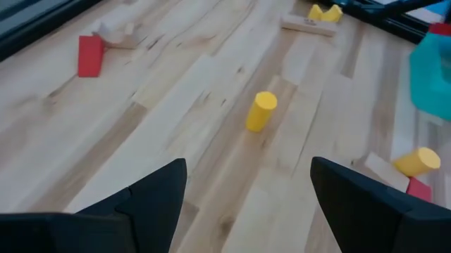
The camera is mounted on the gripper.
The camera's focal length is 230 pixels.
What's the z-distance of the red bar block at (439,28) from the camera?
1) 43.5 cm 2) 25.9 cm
1)
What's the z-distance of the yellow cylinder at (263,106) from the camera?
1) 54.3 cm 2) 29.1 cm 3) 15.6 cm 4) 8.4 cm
2)
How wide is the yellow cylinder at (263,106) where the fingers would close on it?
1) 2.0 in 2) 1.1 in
2)
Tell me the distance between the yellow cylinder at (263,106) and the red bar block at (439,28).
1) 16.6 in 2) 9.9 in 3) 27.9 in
1)
